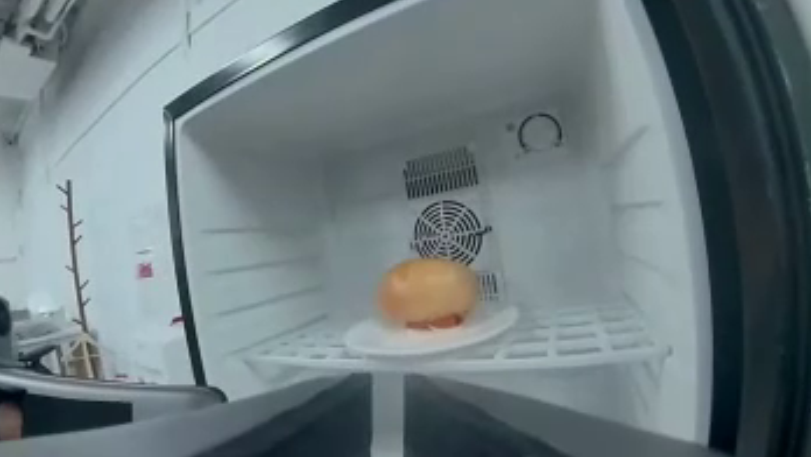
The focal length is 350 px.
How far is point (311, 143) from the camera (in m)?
0.42
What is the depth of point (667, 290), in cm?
16.7
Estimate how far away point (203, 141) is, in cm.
32.4
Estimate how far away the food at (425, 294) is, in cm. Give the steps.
Real span ≈ 8.4 cm
Edge pixels: (378, 294), (476, 294)
Apparent span = 476 − 378 = 98 px
Depth = focal length × real span / apparent span = 350 × 8.4 / 98 = 30.0 cm
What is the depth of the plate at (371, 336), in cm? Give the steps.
Real span ≈ 13.2 cm
Edge pixels: (345, 343), (508, 327)
Apparent span = √((508 − 345)² + (343 − 327)²) = 164 px
Depth = focal length × real span / apparent span = 350 × 13.2 / 164 = 28.2 cm
